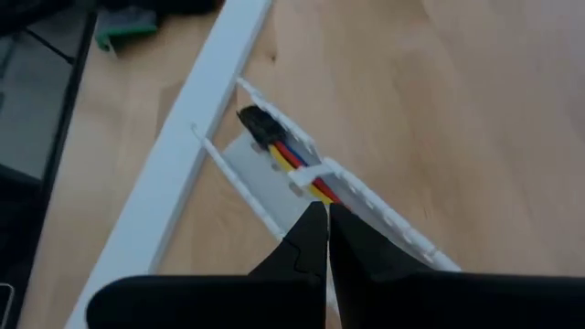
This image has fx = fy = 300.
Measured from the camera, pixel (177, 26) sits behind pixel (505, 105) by 0.146 m.
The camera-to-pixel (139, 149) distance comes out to 0.276 m.
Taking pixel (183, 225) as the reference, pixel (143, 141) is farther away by 0.050 m.
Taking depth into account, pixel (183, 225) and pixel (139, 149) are 0.097 m apart.
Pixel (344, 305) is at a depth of 0.080 m.
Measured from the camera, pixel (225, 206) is 0.224 m away.
